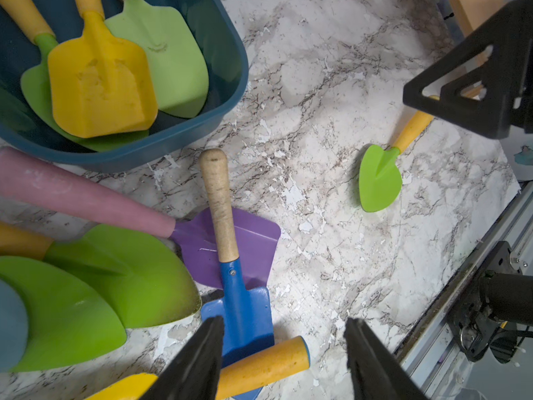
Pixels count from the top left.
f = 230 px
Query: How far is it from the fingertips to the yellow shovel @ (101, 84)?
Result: approximately 22.5 cm
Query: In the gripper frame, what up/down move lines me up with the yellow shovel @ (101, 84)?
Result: up: 8.1 cm
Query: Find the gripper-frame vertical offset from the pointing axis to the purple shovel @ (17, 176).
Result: up: 4.2 cm
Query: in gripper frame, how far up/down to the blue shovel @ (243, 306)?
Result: down: 8.6 cm
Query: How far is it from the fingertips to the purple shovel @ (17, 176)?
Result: approximately 15.9 cm
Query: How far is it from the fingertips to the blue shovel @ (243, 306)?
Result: approximately 12.3 cm
